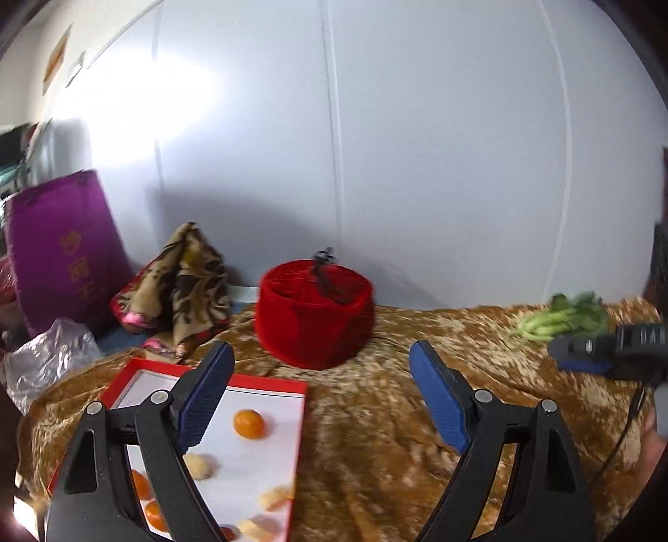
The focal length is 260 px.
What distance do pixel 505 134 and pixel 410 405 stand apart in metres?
0.392

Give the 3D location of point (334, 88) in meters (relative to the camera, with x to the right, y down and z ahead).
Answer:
(0.019, -0.270, 0.306)

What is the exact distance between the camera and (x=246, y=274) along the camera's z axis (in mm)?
499

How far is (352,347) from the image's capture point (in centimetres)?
32.4

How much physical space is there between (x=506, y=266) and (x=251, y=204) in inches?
17.91

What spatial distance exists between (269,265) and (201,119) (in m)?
0.311

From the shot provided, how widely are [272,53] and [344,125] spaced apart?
0.179 meters

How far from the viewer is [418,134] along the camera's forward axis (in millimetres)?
308

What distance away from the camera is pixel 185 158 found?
418mm

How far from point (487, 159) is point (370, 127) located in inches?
7.09

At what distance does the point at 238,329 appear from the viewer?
36.4cm

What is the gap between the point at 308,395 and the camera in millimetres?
282

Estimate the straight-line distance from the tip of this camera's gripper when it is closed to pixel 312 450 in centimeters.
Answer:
16.8

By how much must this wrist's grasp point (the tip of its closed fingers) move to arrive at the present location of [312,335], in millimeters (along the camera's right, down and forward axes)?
(-11, 40, 171)

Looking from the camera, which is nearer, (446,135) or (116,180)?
(446,135)

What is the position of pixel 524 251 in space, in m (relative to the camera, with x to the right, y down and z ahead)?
(0.341, -0.037, 0.333)

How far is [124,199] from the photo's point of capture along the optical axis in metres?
0.511

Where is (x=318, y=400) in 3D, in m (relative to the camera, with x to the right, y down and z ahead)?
(-0.003, 0.148, 0.273)

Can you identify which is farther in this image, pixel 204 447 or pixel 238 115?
pixel 238 115

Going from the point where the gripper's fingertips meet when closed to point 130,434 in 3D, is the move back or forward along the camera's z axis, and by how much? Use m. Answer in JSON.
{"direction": "back", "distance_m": 0.079}

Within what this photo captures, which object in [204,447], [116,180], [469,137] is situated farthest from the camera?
[116,180]

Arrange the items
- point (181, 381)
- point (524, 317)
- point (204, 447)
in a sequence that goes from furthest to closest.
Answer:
point (524, 317) > point (204, 447) > point (181, 381)

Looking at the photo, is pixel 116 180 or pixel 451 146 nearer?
pixel 451 146

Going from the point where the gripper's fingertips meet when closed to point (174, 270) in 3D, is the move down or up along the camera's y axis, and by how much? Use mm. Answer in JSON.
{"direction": "up", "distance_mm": 38}

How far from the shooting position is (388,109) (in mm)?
303

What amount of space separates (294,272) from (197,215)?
0.256 meters

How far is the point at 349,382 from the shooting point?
29.4cm
